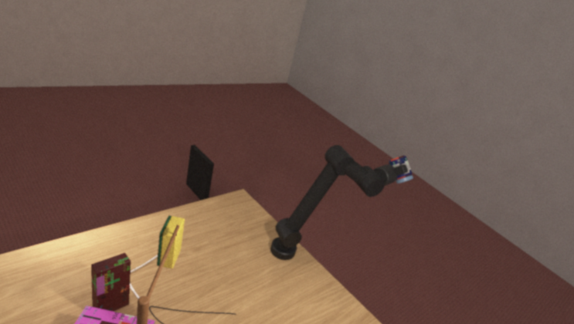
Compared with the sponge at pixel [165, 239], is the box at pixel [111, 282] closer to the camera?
No

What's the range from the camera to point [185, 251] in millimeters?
1401

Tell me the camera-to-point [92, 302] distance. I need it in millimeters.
1119

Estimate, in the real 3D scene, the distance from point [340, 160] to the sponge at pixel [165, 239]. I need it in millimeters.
678

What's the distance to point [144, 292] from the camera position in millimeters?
1219

